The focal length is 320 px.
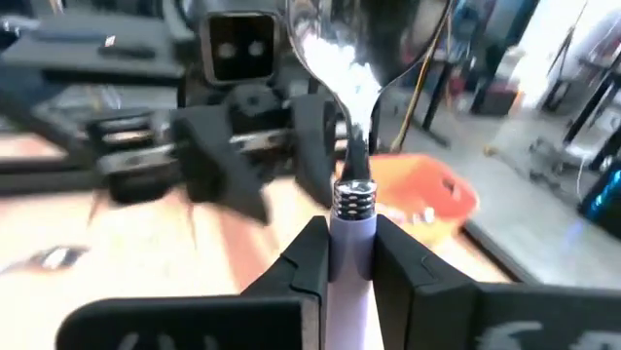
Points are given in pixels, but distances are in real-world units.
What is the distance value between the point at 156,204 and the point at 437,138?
311.8cm

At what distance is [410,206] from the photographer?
1.828ft

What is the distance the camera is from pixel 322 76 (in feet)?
0.279

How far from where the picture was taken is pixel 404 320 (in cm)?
6.5

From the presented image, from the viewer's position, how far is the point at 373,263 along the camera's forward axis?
0.087 metres

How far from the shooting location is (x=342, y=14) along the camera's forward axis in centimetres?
8.2

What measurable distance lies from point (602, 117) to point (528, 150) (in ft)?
2.323

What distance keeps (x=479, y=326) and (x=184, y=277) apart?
37.8 centimetres

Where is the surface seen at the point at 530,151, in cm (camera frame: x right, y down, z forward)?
(237.0, -25.1, 332.7)

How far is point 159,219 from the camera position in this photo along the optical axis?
433 millimetres

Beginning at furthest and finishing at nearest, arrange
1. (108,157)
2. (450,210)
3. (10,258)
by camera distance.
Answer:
(450,210) → (10,258) → (108,157)

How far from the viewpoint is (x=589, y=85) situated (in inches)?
140.20

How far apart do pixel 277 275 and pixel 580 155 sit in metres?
3.849

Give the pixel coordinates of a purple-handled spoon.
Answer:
(351, 146)

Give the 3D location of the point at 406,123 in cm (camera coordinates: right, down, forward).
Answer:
(77.7, -41.8, 254.7)

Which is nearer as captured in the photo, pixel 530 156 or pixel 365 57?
pixel 365 57

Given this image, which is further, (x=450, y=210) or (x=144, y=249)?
(x=450, y=210)

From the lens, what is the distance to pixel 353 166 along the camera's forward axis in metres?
0.086
